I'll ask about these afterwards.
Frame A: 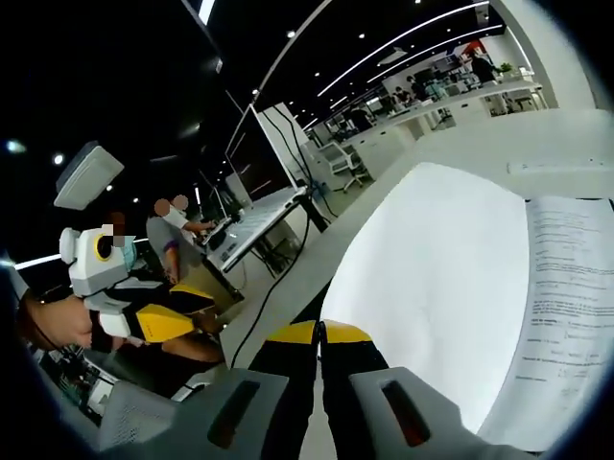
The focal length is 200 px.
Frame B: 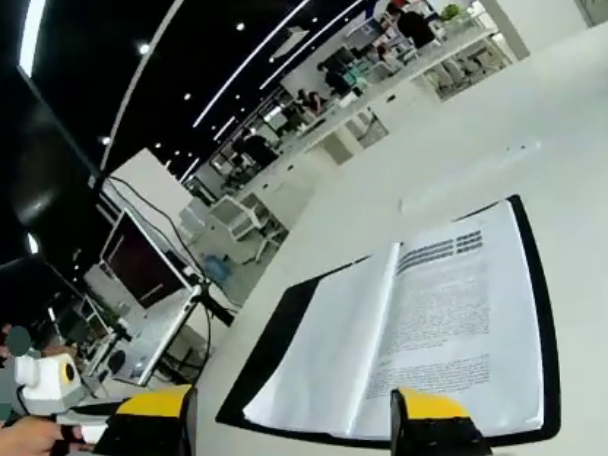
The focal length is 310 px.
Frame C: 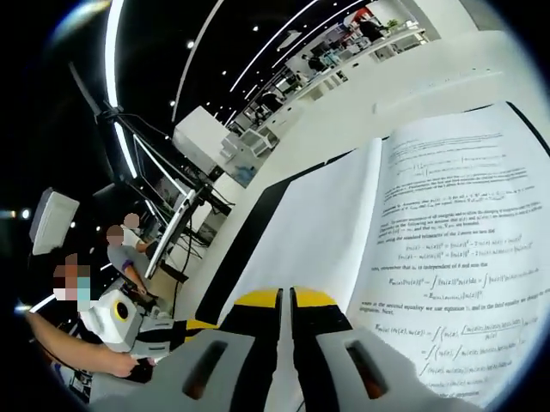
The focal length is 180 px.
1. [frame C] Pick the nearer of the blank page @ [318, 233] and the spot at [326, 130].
the blank page @ [318, 233]
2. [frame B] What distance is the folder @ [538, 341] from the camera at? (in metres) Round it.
0.2 m
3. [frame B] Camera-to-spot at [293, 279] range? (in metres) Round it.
0.7 m
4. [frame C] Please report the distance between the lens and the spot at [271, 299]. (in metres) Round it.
0.1 m
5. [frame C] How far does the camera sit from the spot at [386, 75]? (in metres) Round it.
0.4 m
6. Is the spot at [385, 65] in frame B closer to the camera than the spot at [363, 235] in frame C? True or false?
false
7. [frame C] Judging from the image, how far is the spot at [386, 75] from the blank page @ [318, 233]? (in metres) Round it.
0.5 m
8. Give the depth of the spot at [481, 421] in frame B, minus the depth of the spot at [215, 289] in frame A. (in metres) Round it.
-1.3 m
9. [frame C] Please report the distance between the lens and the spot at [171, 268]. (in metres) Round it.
1.4 m
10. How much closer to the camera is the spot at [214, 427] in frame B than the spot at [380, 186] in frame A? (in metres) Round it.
0.2 m
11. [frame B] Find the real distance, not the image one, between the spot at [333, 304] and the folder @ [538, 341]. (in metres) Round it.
0.3 m
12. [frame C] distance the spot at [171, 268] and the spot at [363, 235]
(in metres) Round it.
1.8 m
